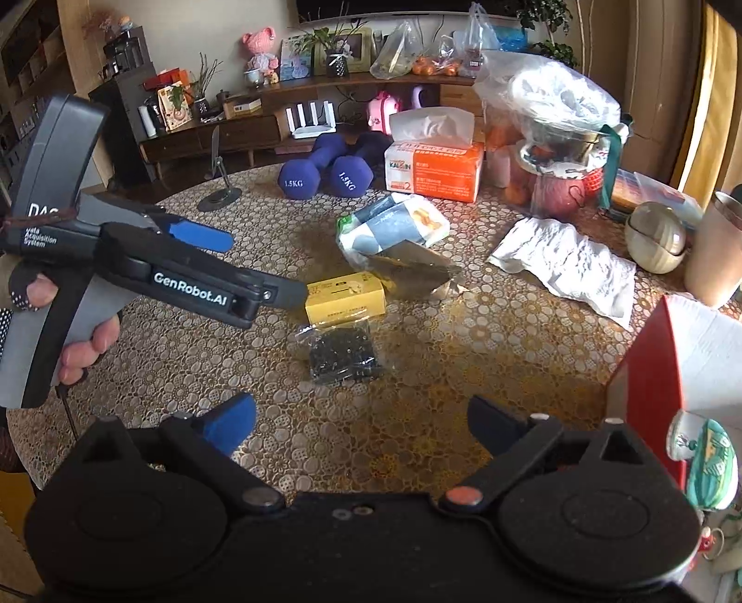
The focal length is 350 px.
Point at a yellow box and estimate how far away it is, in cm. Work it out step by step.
Pixel: (345, 297)
Edge pixels: (304, 309), (384, 291)
Size in the image = √((384 − 304)² + (309 − 291)²) = 82 px
Actual size ≈ 7.2 cm
Depth = focal length × actual size / size in the image = 350 × 7.2 / 82 = 30.7 cm
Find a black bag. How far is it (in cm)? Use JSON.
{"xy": [341, 350], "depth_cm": 28.0}
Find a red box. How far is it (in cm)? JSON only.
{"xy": [649, 385], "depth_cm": 15.6}
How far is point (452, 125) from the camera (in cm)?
41.0
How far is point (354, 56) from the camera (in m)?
1.459
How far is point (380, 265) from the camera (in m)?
0.304
